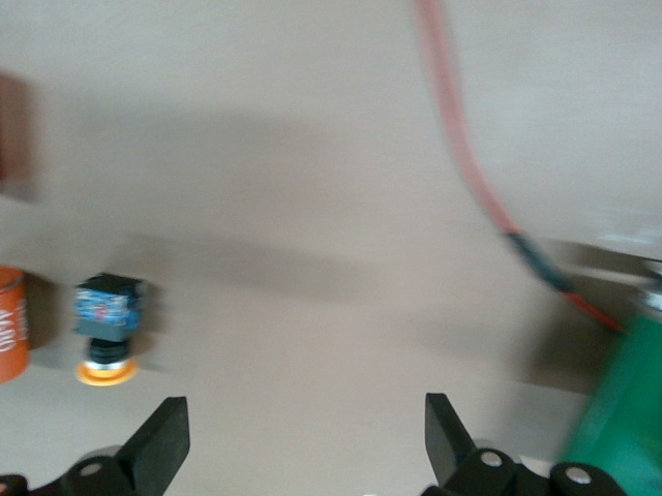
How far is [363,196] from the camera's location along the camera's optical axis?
10.61 inches

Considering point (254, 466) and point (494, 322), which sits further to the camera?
point (254, 466)

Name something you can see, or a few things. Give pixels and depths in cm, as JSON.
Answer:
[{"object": "yellow button", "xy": [106, 337], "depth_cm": 29.0}]

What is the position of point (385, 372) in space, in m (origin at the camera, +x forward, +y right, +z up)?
(0.317, 0.040, -0.095)

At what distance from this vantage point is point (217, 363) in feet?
1.07

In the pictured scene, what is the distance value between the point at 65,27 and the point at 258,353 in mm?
254

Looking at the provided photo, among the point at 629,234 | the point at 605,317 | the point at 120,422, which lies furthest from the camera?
the point at 120,422

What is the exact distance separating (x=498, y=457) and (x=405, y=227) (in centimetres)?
18.6

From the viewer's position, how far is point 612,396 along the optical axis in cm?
23.5

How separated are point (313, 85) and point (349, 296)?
0.479 ft

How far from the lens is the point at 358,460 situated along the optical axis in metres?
0.35

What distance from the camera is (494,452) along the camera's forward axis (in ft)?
0.35

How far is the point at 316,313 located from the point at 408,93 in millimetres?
166

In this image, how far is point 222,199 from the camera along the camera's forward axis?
0.28 meters

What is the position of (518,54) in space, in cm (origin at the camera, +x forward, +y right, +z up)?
(23.4, 10.8, 11.7)

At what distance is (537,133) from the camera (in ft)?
0.81

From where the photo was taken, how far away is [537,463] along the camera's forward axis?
33.8 cm
